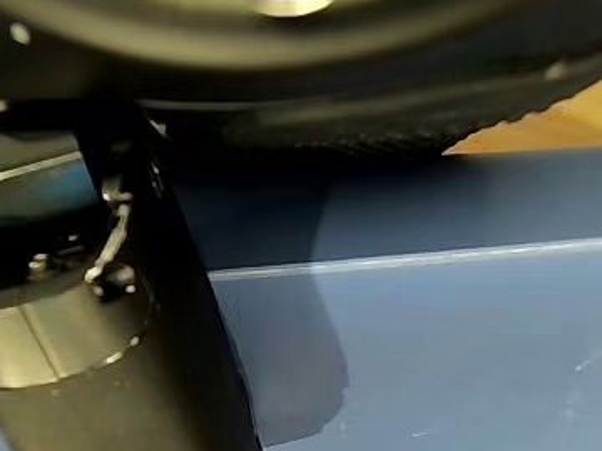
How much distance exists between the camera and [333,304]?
93 mm

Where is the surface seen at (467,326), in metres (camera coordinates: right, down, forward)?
(0.031, 0.020, 0.099)

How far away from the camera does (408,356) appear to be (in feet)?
0.330

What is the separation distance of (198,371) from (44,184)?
1.21 inches

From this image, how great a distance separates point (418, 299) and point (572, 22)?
2.01 inches

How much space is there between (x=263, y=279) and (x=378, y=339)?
1.07 inches

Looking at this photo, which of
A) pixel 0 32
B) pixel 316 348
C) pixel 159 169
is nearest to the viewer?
pixel 0 32

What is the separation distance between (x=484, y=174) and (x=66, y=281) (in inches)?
3.27

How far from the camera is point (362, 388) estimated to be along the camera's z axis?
0.103m

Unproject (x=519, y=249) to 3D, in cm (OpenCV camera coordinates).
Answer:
(3.8, 0.5, 9.4)

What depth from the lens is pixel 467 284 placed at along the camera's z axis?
95mm

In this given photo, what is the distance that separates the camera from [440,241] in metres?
0.094

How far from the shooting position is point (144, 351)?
5.7 cm

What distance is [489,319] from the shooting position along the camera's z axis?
0.099 meters

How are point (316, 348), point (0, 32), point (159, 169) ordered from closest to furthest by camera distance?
point (0, 32) < point (159, 169) < point (316, 348)

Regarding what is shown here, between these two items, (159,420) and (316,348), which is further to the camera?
(316,348)

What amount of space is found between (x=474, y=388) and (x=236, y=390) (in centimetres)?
5.5

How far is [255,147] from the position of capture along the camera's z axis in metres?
0.083

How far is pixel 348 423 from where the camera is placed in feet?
0.351

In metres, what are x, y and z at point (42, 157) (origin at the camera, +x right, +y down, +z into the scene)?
(-0.030, -0.008, 0.058)

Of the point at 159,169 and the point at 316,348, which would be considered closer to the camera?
the point at 159,169

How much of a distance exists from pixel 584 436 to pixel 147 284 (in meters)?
0.108

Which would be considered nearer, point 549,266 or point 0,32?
point 0,32
